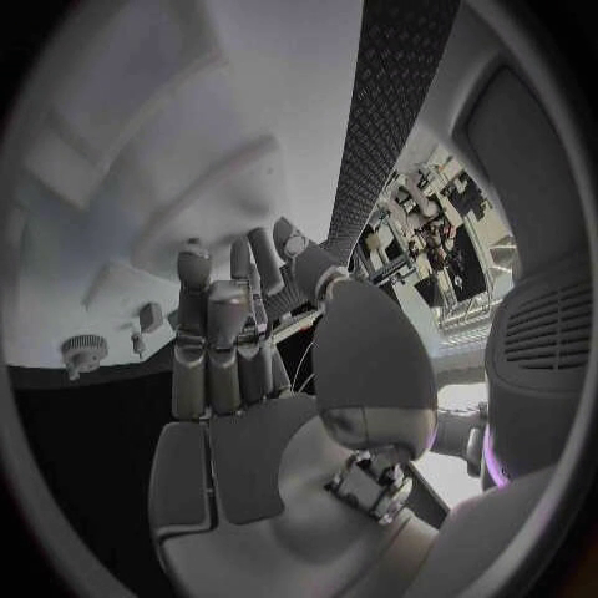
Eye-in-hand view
### What depth does the camera see the spot at <224, 165> at? Tell me briefly.
Seen from the camera, the spot at <224, 165> lies at a depth of 73 millimetres.

### What depth does the camera see the spot at <346, 236> at? Tell me briefly.
Seen from the camera, the spot at <346, 236> lies at a depth of 273 millimetres.

### What depth does the camera see the spot at <146, 280> at? Tell me briefly.
Seen from the camera, the spot at <146, 280> lies at a depth of 102 millimetres.

### What depth does the camera see the spot at <292, 193> at? Tell me briefly.
Seen from the camera, the spot at <292, 193> lies at a depth of 121 millimetres.

### What depth does the camera see the spot at <158, 208> at? Tell me briefly.
Seen from the camera, the spot at <158, 208> lies at a depth of 69 millimetres.

### What depth does the camera see the spot at <157, 243> at? Tell me briefly.
Seen from the camera, the spot at <157, 243> lies at a depth of 84 millimetres.

### Work out how far the spot at <298, 218> is from the spot at <224, 165>. Tell me briefly.
The real-world distance between the spot at <298, 218> and the spot at <224, 165> is approximately 92 millimetres.

